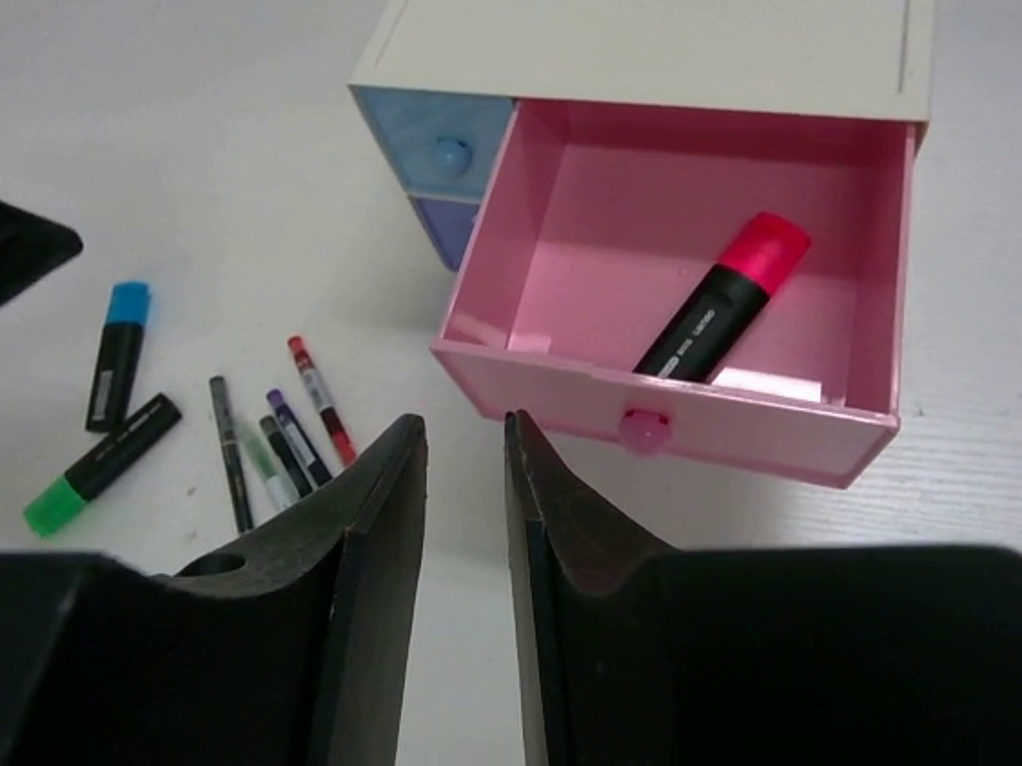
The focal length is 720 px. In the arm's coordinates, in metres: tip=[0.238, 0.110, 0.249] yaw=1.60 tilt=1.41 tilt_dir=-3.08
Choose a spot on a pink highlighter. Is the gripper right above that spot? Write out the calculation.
Pink highlighter: pixel (770, 247)
Spot straight below the gripper: (593, 613)
Error right in the picture ~ 0.096 m
Error up in the picture ~ 0.121 m
Picture right, in the arm's axes = (cos(yaw), sin(yaw)) = (cos(1.60), sin(1.60)) = (-0.029, 1.000)
Picture up, in the arm's axes = (-sin(yaw), cos(yaw)) = (-1.000, -0.029)
Move = error right * picture right + error up * picture up = 0.096 * (-0.029, 1.000) + 0.121 * (-1.000, -0.029) = (-0.124, 0.092) m
New position = tip + move = (0.238, 0.110) + (-0.124, 0.092) = (0.114, 0.202) m
Distance to move = sqrt((-0.124)**2 + 0.092**2) = 0.154 m
Lined up (within 0.02 m)? 0.154 >= 0.02, so no
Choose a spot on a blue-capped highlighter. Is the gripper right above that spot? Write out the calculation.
Blue-capped highlighter: pixel (120, 340)
Spot straight below the gripper: (593, 613)
Error right in the picture ~ -0.290 m
Error up in the picture ~ 0.177 m
Picture right, in the arm's axes = (cos(yaw), sin(yaw)) = (cos(1.60), sin(1.60)) = (-0.029, 1.000)
Picture up, in the arm's axes = (-sin(yaw), cos(yaw)) = (-1.000, -0.029)
Move = error right * picture right + error up * picture up = -0.290 * (-0.029, 1.000) + 0.177 * (-1.000, -0.029) = (-0.169, -0.295) m
New position = tip + move = (0.238, 0.110) + (-0.169, -0.295) = (0.069, -0.185) m
Distance to move = sqrt((-0.169)**2 + (-0.295)**2) = 0.340 m
Lined up (within 0.02 m)? 0.340 >= 0.02, so no
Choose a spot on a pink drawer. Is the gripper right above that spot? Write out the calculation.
Pink drawer: pixel (614, 204)
Spot straight below the gripper: (593, 613)
Error right in the picture ~ 0.035 m
Error up in the picture ~ 0.167 m
Picture right, in the arm's axes = (cos(yaw), sin(yaw)) = (cos(1.60), sin(1.60)) = (-0.029, 1.000)
Picture up, in the arm's axes = (-sin(yaw), cos(yaw)) = (-1.000, -0.029)
Move = error right * picture right + error up * picture up = 0.035 * (-0.029, 1.000) + 0.167 * (-1.000, -0.029) = (-0.168, 0.030) m
New position = tip + move = (0.238, 0.110) + (-0.168, 0.030) = (0.070, 0.140) m
Distance to move = sqrt((-0.168)**2 + 0.030**2) = 0.171 m
Lined up (within 0.02 m)? 0.171 >= 0.02, so no
